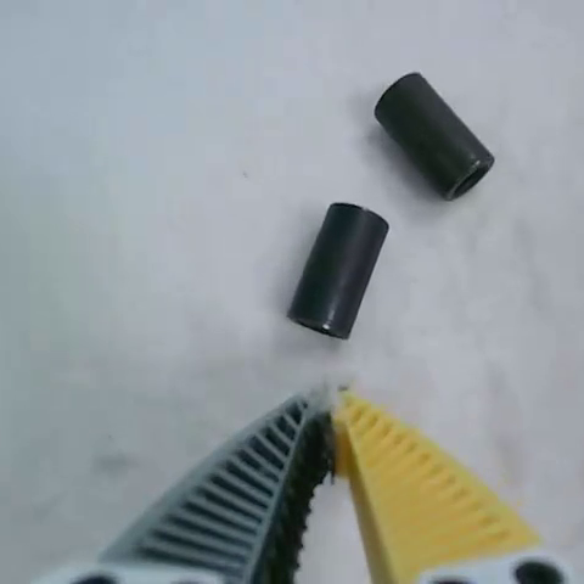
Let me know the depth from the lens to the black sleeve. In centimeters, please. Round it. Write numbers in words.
fourteen centimetres

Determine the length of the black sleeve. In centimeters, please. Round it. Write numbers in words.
four centimetres

